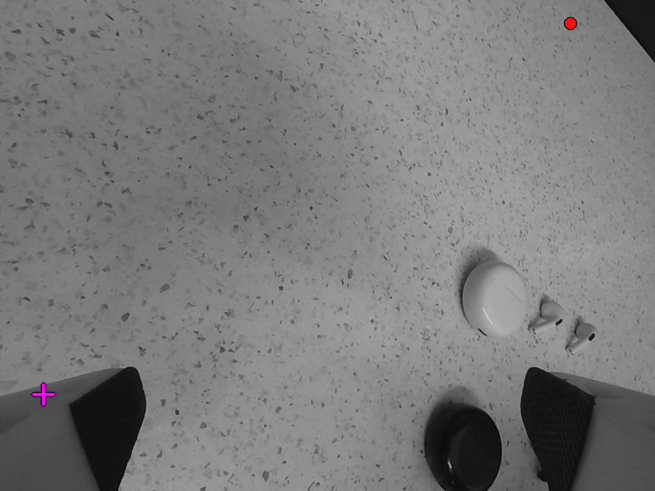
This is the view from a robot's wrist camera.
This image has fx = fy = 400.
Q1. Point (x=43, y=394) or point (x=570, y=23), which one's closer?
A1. point (x=43, y=394)

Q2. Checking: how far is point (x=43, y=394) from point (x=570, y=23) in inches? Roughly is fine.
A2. 19 in

